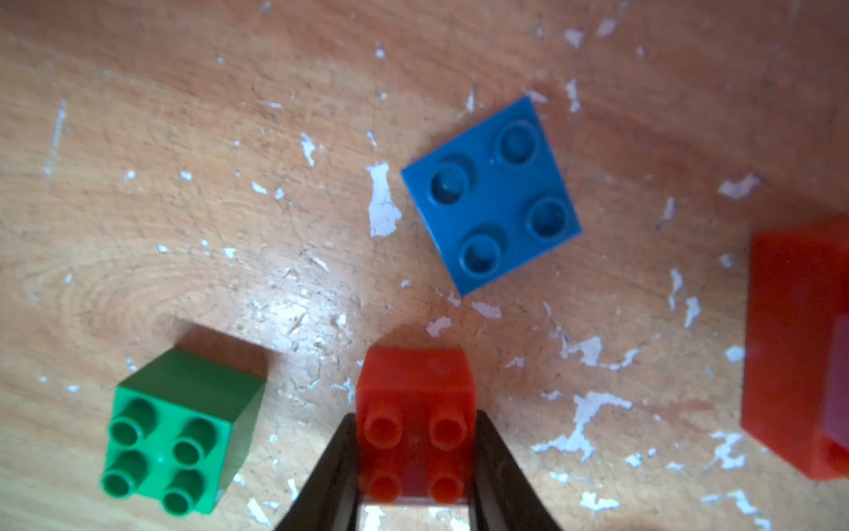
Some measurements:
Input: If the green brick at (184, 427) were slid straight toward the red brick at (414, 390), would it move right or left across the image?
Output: Right
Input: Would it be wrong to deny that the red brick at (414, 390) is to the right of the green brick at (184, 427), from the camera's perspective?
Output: Yes
